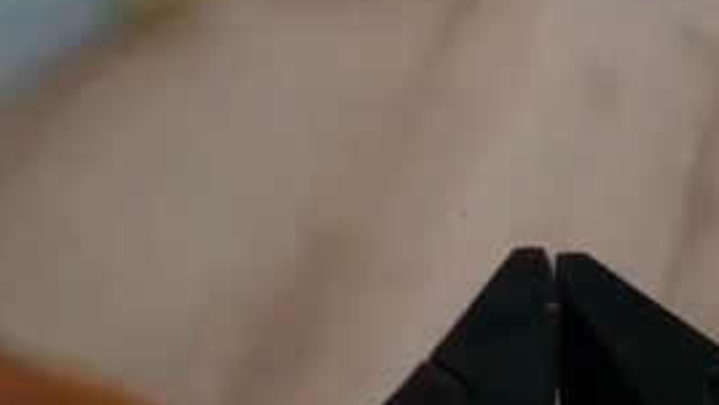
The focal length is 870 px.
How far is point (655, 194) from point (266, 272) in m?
0.172

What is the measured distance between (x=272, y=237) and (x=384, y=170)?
56 mm

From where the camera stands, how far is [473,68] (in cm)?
39.7

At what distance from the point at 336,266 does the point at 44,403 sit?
0.141 meters

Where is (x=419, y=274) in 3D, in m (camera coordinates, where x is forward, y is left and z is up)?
(0.330, -0.024, -0.027)

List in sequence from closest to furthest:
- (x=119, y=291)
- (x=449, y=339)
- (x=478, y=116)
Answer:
(x=449, y=339) < (x=119, y=291) < (x=478, y=116)

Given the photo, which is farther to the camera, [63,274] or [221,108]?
[221,108]

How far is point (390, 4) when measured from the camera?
41.2 centimetres

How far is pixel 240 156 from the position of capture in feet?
1.143

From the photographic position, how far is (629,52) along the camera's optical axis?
16.54 inches

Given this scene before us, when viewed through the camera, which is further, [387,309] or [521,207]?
[521,207]

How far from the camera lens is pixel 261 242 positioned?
1.076 feet

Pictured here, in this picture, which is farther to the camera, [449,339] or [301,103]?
[301,103]

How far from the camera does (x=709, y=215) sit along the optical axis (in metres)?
0.368

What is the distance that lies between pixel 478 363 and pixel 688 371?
18mm

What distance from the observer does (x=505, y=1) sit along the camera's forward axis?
1.401 ft

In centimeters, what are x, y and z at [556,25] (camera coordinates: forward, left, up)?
(42.4, -9.9, 8.9)

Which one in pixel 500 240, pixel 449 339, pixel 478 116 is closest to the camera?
pixel 449 339

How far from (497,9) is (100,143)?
19.8 centimetres

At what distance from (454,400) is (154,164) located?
287 millimetres

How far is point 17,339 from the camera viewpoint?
0.295 meters

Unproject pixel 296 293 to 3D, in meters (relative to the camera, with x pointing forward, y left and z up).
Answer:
(0.318, 0.021, -0.032)

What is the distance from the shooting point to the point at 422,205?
348 mm
